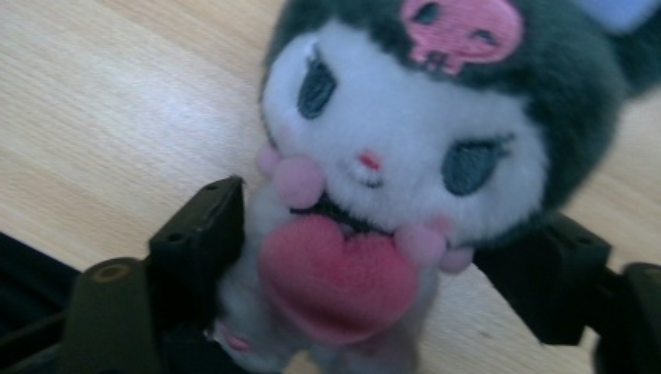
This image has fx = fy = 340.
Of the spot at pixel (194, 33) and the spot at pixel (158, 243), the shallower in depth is the spot at pixel (158, 243).
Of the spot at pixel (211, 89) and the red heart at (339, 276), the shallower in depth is the red heart at (339, 276).
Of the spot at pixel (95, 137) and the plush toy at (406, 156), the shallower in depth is the plush toy at (406, 156).
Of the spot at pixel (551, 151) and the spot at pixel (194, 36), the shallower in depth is the spot at pixel (551, 151).
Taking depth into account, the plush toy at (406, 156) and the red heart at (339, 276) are 2cm apart.
